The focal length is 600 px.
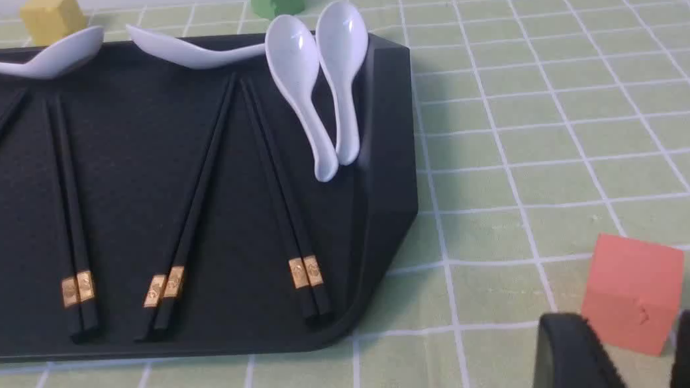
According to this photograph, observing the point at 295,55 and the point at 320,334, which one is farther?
the point at 295,55

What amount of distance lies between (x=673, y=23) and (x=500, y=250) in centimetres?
30.6

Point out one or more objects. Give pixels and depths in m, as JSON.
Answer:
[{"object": "tray", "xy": [389, 184], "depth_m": 0.332}, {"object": "orange-red cube", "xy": [634, 289], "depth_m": 0.256}]

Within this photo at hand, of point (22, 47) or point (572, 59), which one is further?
point (22, 47)

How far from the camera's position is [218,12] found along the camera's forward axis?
57.7 cm

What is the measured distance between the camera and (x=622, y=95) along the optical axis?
425mm

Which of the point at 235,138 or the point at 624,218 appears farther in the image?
the point at 235,138

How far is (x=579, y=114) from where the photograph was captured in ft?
1.353

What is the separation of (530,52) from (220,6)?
0.958 ft

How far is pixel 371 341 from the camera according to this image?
0.958 feet

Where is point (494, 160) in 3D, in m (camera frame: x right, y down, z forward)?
(0.098, -0.022, 0.386)

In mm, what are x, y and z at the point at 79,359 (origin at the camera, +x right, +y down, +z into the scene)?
(-129, 81, 303)

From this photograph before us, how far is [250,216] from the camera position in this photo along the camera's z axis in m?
0.363

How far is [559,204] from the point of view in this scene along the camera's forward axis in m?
0.348

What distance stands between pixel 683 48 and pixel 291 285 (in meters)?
0.367

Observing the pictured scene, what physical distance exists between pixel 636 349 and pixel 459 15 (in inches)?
14.38

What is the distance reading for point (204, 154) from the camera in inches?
16.02

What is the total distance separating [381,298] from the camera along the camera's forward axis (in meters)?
0.311
